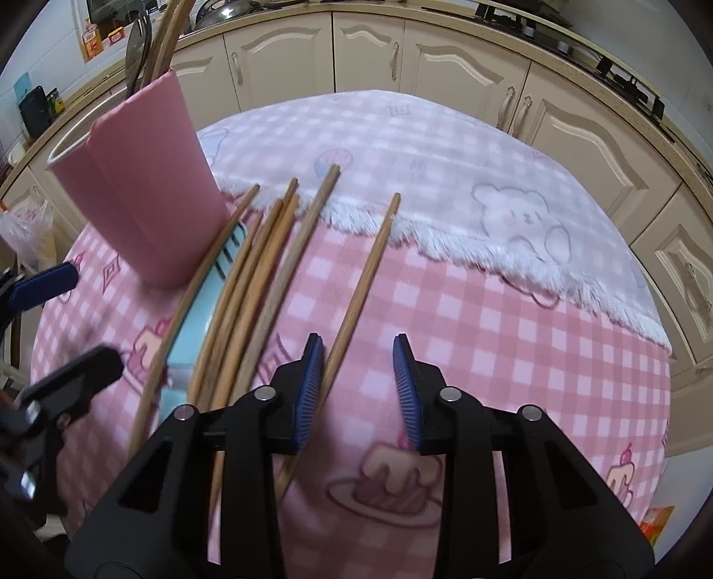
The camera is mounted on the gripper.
[request] The pink checked cloth at x=513, y=334 is how far from the camera? Use centimetres.
[reply] Depth: 12.8 cm.
[request] The white fringed cloth at x=401, y=147 is how far from the camera? Use centimetres.
[reply] Depth: 20.3 cm.
[request] The point at x=554, y=169 is how far from the camera? Use centimetres.
[reply] Depth: 20.2 cm.
